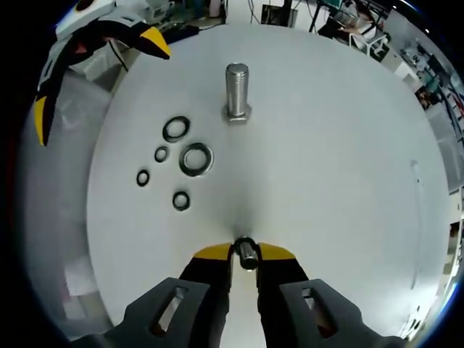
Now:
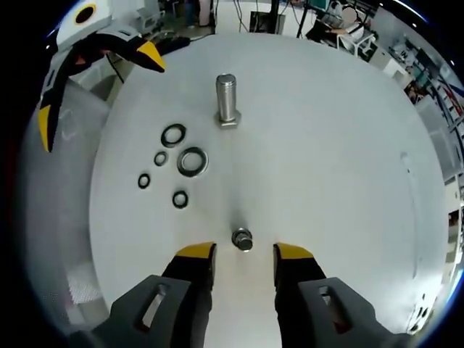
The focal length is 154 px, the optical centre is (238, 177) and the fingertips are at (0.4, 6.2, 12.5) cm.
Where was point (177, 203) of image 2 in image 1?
[177, 204]
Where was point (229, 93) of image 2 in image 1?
[240, 84]
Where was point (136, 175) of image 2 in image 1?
[135, 171]
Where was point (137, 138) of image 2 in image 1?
[137, 131]
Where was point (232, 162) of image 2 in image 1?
[239, 161]
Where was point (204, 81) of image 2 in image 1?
[212, 71]
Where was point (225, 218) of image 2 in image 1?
[228, 223]
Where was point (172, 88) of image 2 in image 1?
[178, 78]
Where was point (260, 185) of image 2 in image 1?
[269, 189]
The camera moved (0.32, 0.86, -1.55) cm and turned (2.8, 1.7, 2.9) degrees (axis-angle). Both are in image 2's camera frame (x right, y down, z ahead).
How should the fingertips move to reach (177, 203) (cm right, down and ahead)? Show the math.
In image 1: (177, 204)
Lens distortion: small
With the camera's turn undone = (177, 204) rotated by (-2.8, -1.7, -2.9) degrees = (173, 215)
Parallax in y = 215 - 203 = 12 px
Pixels from centre = 215 - 177 = 38 px
Depth = (focal length * move down - pixels from centre * move ahead) / parallax = (154 * 0.86 - 38 * (-1.55)) / 12 = (132.44 - (-58.9)) / 12 = 191.34 / 12 = 15.9 cm
Right of the camera ~ -6.7 cm
Down from the camera ~ 2.9 cm
Offset = (right, down, depth) - fingertips = (-6.7, 2.9, 15.9) - (0.4, 6.2, 12.5) = (-7.1, -3.3, 3.4) cm
Would closing now pinch that exact spot? no
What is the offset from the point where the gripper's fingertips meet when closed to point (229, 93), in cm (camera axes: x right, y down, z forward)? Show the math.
In image 1: (240, 84)
Lens distortion: too large to triangulate
Depth ~ 13.3 cm
Right of the camera ~ -0.9 cm
Down from the camera ~ -8.1 cm
Offset = (right, down, depth) - fingertips = (-0.9, -8.1, 13.3) - (0.4, 6.2, 12.5) = (-1.3, -14.3, 0.8) cm
Would closing now pinch that exact spot? no
